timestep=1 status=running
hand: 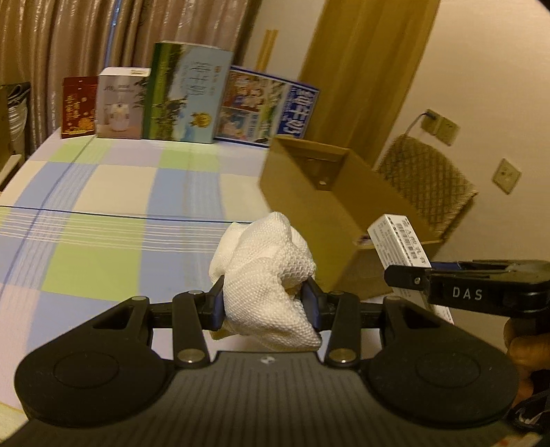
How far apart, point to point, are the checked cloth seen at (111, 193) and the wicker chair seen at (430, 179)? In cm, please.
95.4cm
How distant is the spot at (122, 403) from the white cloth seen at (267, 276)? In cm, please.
8.4cm
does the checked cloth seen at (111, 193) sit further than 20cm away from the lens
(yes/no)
Yes
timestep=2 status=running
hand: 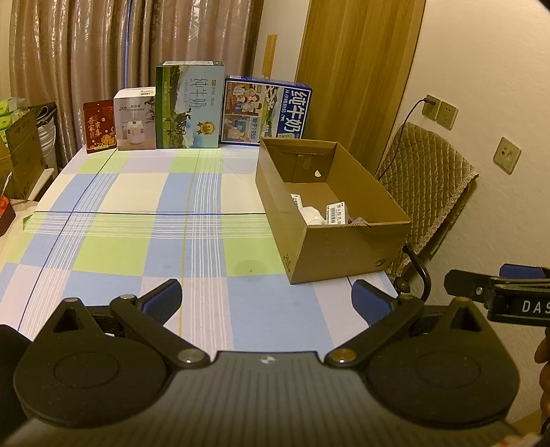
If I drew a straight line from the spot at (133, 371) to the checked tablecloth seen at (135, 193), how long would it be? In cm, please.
60.9cm
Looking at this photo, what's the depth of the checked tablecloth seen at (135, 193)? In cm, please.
56.5cm
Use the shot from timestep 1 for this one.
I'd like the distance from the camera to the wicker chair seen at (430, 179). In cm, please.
80.2cm
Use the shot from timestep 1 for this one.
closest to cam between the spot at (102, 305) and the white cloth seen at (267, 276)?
The white cloth seen at (267, 276)
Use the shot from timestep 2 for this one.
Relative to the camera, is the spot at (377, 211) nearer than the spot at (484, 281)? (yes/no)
No
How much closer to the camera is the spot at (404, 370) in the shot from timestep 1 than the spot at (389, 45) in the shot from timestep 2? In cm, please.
73.1cm
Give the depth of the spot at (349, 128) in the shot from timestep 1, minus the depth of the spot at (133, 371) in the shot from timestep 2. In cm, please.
90.7cm
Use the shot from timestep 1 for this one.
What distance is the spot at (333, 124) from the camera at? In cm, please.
91.7cm
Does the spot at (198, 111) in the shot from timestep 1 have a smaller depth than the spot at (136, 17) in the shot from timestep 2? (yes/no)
Yes
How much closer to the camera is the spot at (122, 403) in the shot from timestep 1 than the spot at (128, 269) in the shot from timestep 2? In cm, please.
35.9cm
